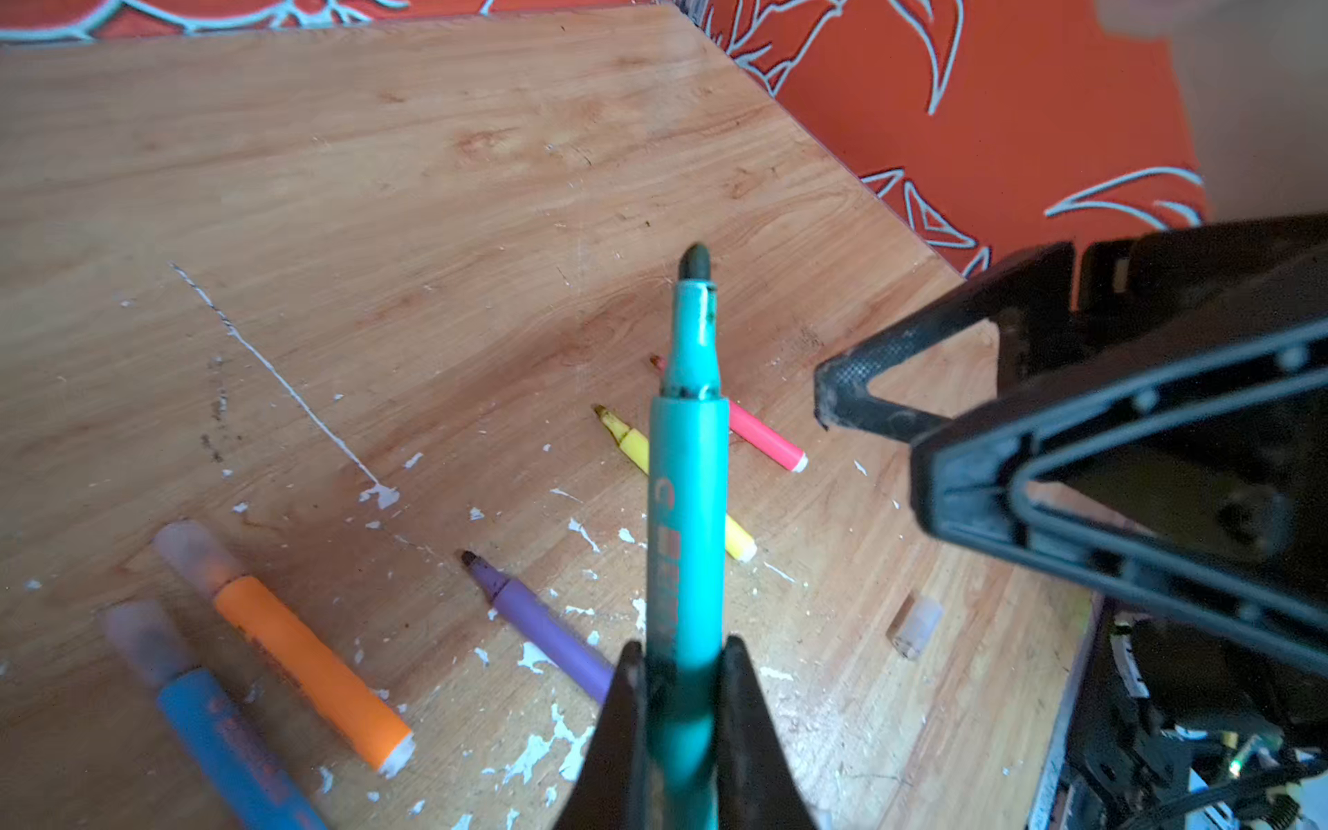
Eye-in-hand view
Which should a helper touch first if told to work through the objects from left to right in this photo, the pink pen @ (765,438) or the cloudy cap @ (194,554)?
The cloudy cap
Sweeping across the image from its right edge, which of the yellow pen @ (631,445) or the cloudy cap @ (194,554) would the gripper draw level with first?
The yellow pen
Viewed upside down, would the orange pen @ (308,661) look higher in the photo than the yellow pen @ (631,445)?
Yes
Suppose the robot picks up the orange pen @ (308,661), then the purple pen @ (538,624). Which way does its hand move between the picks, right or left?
Right
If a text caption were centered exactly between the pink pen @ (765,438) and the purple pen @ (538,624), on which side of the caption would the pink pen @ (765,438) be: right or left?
Right
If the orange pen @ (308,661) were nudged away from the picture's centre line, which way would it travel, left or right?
Left
